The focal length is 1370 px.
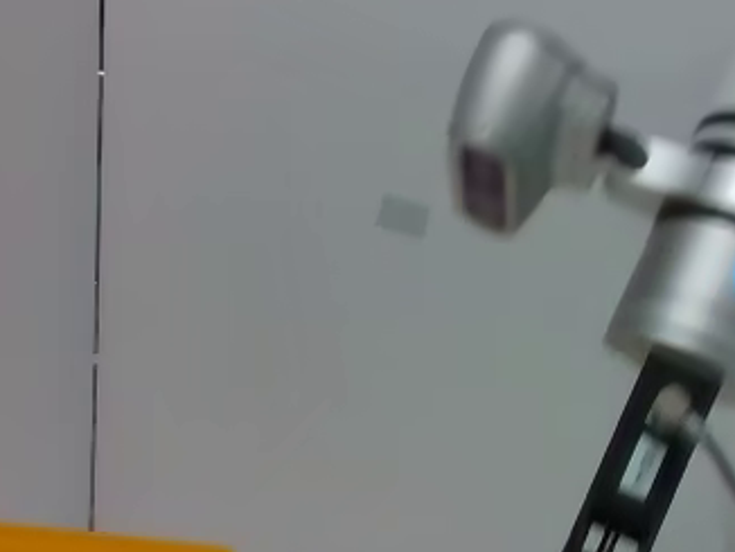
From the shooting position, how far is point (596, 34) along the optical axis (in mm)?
823

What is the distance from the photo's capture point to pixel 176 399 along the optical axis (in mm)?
880

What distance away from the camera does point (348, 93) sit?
853 mm

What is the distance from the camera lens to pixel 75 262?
86.5 cm

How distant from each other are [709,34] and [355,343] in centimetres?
27.9

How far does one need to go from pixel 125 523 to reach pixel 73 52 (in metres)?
0.300

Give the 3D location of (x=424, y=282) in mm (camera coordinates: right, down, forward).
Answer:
(35, 4, 847)

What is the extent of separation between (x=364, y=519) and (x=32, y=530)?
12.88 inches

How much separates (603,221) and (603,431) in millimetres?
127

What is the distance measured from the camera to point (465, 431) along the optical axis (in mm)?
844

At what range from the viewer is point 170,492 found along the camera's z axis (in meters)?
0.882

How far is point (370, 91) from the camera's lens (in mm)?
851

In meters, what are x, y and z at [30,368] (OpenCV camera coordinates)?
(-0.199, 0.055, 0.814)

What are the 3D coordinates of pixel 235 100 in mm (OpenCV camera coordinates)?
(-82, -110, 867)

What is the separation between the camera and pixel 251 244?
0.868 meters

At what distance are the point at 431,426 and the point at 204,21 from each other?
0.952 feet

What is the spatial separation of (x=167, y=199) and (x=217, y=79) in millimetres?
81

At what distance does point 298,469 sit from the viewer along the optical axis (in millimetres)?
865
